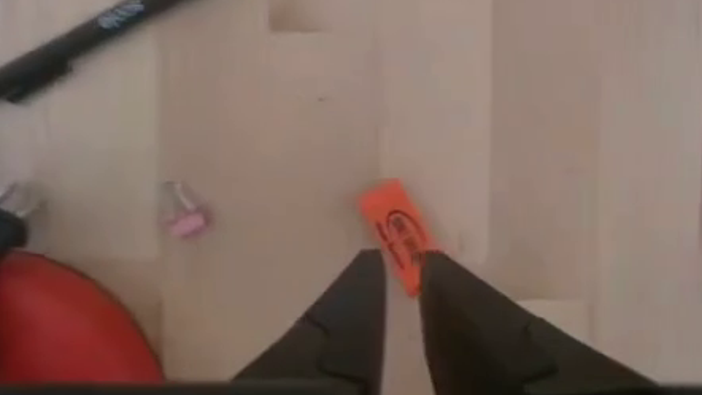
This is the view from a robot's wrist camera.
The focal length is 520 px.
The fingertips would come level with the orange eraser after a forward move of 4 in.
